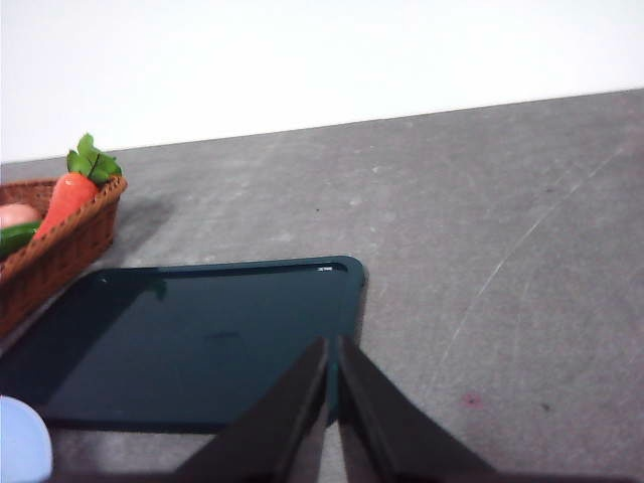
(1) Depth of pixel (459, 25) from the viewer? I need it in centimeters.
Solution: From the lens, pixel (459, 25) is about 61.0 centimeters away.
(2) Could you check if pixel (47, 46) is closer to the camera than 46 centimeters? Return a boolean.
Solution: false
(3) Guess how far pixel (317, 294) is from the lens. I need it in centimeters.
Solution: In camera coordinates, pixel (317, 294) has a depth of 34.7 centimeters.
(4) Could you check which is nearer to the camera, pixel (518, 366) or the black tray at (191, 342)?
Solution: From the camera's viewpoint, the closer of pixel (518, 366) and the black tray at (191, 342) is pixel (518, 366).
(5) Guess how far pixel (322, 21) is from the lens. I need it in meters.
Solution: Pixel (322, 21) is at a depth of 0.632 meters.
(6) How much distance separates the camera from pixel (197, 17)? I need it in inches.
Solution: Relative to the camera, pixel (197, 17) sits at a depth of 25.8 inches.
